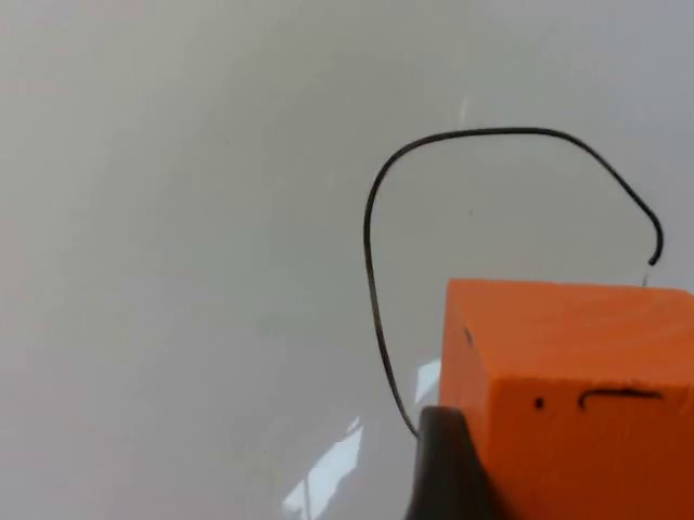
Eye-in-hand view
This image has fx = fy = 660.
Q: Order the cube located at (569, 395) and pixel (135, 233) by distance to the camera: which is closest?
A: the cube located at (569, 395)
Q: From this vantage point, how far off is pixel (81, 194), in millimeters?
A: 201 mm
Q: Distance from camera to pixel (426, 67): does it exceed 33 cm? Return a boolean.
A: false
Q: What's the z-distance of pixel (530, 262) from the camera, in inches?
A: 7.9 in
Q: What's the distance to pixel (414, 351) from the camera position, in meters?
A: 0.204 m
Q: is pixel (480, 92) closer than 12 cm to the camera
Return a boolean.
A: false
